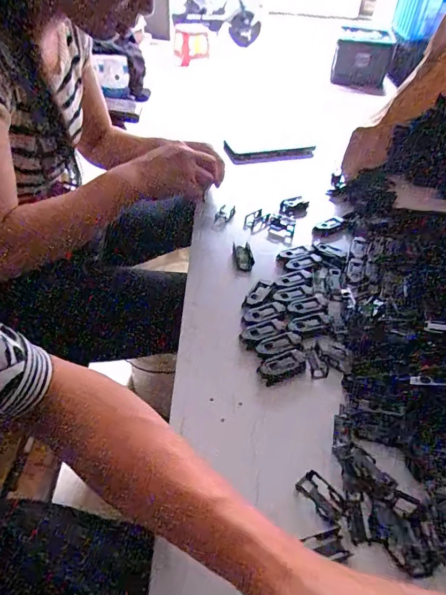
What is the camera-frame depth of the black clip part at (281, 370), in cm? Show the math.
Opposite edges: (259, 375), (305, 356)
Physical size across the line of sight ≈ 5.0 cm
Size in the image = sqrt((305 - 259)^2 + (375 - 356)^2) = 50 px
Focal length ≈ 400 px
Distance = focal length * physical size / size in the image = 400 * 5.0 / 50 = 40.0 cm
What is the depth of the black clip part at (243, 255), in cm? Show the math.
Opposite edges: (239, 244), (247, 272)
Physical size across the line of sight ≈ 3.8 cm
Size in the image = sqrt((247 - 239)^2 + (272 - 244)^2) = 29 px
Distance = focal length * physical size / size in the image = 400 * 3.8 / 29 = 52.4 cm
